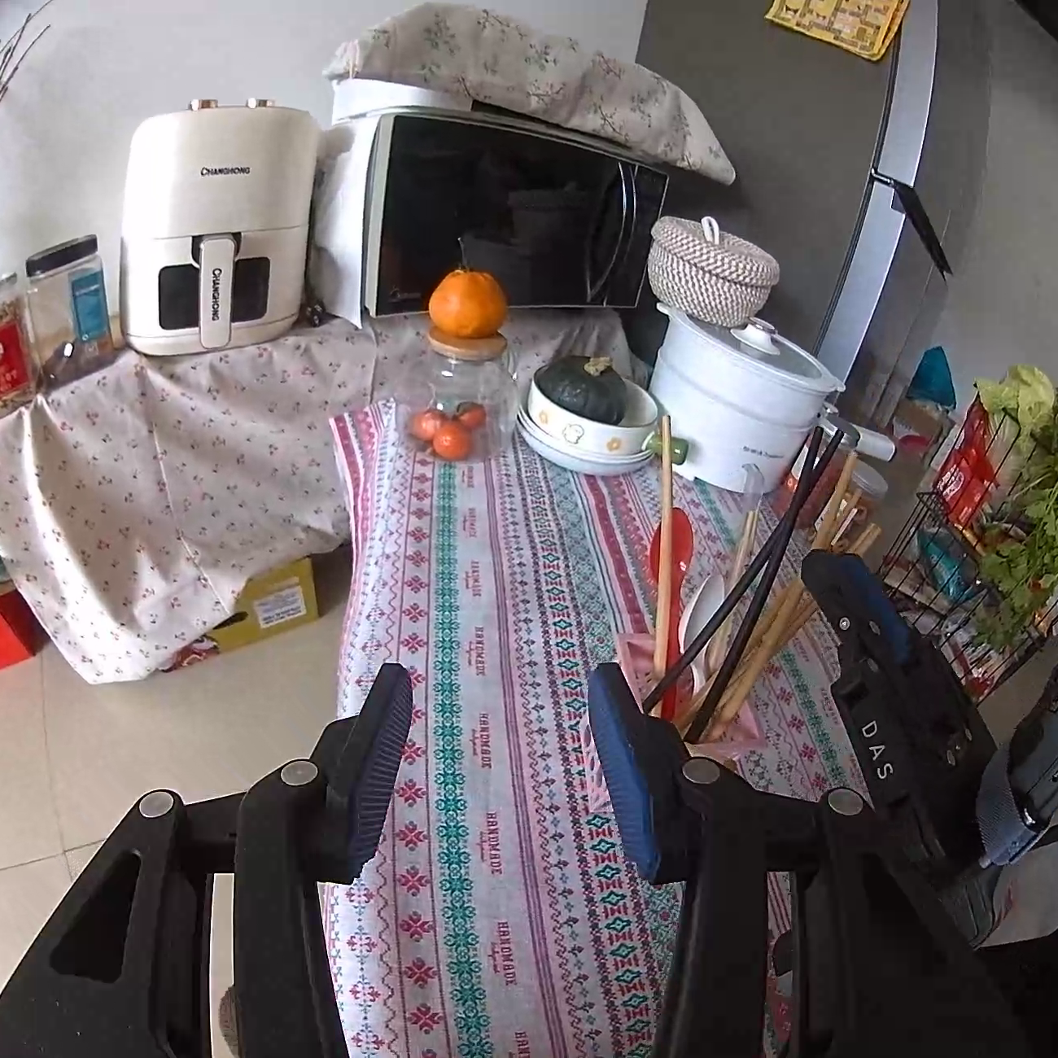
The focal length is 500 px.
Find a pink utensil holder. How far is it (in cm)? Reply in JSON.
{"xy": [742, 733], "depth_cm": 24.1}
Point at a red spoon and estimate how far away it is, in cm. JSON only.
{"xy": [682, 537], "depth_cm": 25.7}
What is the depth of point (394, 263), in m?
0.479
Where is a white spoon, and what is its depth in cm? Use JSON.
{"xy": [701, 603], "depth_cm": 26.5}
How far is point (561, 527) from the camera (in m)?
0.480
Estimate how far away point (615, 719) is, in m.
0.092
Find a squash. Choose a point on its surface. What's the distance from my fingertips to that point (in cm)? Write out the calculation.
Where the fingertips would meet: pixel (502, 679), depth ≈ 13.1 cm
Squash: pixel (588, 408), depth ≈ 50.9 cm
Ahead = object depth - fingertip depth = 50.9 - 13.1 = 37.8 cm
Right of the fingertips ≈ 9.0 cm
Down from the fingertips ≈ -18.4 cm
Total distance = √(ahead² + right² + down²) = √(37.8² + 9.0² + (-18.4)²) = 43.0 cm
